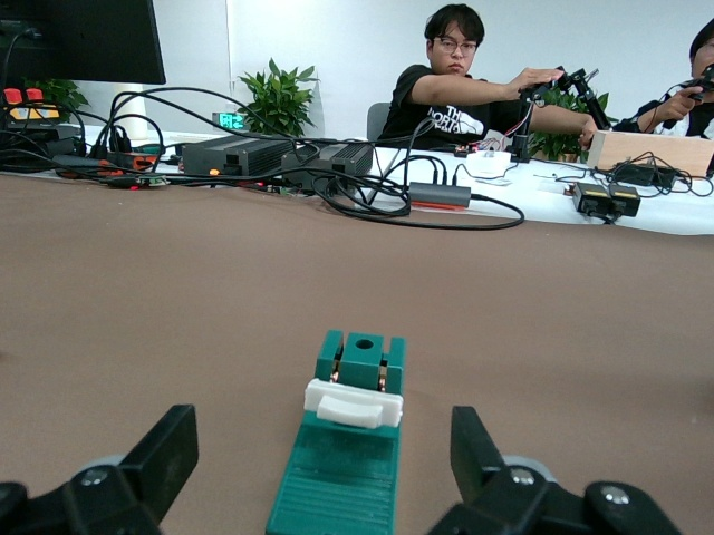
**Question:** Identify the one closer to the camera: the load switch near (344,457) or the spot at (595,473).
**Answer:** Pretty sure it's the load switch near (344,457).

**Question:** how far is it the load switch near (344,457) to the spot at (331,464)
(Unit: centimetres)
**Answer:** Close to 0.6 centimetres.

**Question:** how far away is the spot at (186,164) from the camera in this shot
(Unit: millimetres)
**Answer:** It's 735 millimetres away.

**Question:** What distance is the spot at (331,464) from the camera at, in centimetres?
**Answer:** The camera is 16.8 centimetres from the spot at (331,464).

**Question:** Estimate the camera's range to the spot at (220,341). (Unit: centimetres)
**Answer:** That's 29.5 centimetres.

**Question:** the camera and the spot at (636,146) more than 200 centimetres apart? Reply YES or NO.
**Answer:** NO

